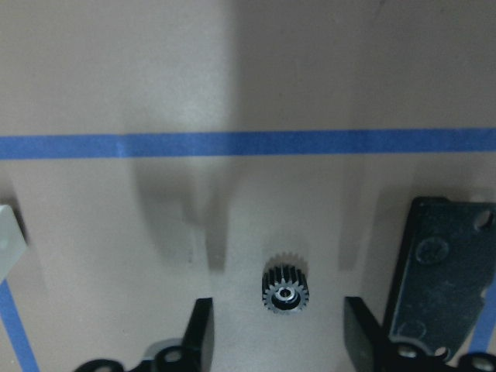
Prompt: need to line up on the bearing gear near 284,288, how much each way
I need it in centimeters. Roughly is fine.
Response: 0 cm to the right; 1 cm up

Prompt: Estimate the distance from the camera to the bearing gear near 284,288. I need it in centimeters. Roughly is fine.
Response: 17 cm

